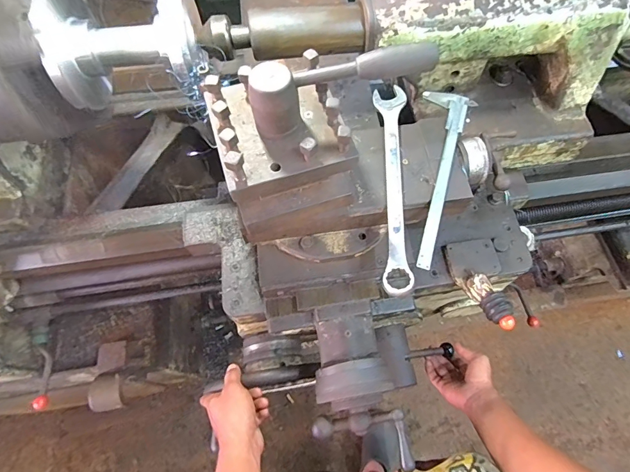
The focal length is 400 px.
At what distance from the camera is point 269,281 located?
567 mm

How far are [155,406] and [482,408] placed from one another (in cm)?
113.8

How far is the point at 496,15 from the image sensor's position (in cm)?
52.1

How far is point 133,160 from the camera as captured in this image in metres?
0.874

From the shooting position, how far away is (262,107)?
0.387 metres

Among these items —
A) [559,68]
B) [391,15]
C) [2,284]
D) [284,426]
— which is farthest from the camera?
[284,426]

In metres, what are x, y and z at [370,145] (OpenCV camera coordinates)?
(0.082, -0.133, 0.563)

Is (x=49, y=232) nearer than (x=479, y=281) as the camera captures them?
No

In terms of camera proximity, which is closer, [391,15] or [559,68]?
[391,15]

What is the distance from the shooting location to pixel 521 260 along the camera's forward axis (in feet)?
1.993

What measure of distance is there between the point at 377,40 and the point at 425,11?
0.076m

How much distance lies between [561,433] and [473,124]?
4.039ft

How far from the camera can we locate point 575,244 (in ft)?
4.234

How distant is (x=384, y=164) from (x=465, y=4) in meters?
0.254

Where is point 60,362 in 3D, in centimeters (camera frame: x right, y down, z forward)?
(-59.0, 29.0, 102.2)

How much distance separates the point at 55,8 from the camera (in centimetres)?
51.4

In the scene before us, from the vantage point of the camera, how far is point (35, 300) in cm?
85.6

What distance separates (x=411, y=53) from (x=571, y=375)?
1.473 m

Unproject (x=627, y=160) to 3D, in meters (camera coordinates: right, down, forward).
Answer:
(0.621, -0.150, 0.725)

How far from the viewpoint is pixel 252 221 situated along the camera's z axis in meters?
0.479

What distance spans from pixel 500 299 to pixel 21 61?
0.693 metres

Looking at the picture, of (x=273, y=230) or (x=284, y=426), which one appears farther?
(x=284, y=426)

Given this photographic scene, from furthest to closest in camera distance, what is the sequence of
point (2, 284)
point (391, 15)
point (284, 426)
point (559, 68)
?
point (284, 426) > point (2, 284) > point (559, 68) > point (391, 15)
